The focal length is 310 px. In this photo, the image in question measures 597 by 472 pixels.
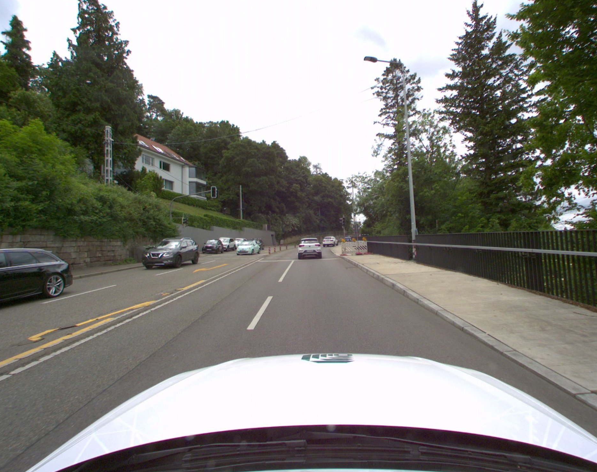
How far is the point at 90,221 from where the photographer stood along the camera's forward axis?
17.6 metres

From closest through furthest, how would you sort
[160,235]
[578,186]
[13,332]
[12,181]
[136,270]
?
[13,332] < [578,186] < [12,181] < [136,270] < [160,235]

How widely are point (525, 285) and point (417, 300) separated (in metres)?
2.70

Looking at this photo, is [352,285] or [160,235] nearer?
[352,285]

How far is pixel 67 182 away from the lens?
16.8m

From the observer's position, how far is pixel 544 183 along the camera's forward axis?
771cm

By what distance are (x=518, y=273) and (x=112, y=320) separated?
9141 mm

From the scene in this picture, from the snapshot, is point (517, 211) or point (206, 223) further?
point (206, 223)

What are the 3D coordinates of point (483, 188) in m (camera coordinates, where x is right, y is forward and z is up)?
(12.75, 20.47, 3.26)

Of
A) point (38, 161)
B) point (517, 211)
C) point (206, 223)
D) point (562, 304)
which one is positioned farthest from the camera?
point (206, 223)

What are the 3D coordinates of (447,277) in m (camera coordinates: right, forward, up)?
(4.44, 8.92, -1.22)

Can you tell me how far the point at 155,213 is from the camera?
80.8 feet

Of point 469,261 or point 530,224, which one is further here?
point 530,224

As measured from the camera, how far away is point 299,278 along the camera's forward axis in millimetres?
12197

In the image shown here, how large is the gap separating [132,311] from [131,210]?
1550 centimetres

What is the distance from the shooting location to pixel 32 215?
45.2 feet

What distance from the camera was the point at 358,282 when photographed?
10.3m

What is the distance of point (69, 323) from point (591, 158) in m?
11.6

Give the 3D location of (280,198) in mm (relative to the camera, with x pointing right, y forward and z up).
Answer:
(-4206, 75904, 9034)

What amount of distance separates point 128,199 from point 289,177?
55.8m

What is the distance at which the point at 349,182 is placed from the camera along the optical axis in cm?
4487

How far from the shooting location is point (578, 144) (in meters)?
7.00

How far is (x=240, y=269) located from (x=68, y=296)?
781 cm
